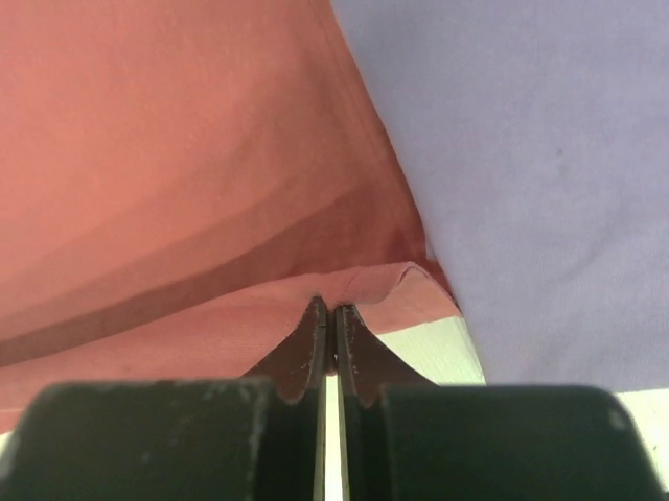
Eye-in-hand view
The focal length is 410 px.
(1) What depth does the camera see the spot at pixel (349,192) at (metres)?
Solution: 0.212 m
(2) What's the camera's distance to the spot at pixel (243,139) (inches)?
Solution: 8.4 in
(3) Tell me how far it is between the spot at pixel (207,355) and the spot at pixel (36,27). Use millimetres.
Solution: 200 mm
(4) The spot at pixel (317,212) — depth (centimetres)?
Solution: 22.0 cm
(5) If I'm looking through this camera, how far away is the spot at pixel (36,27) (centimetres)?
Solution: 21.9 cm
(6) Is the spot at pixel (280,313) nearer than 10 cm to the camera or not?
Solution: Nope
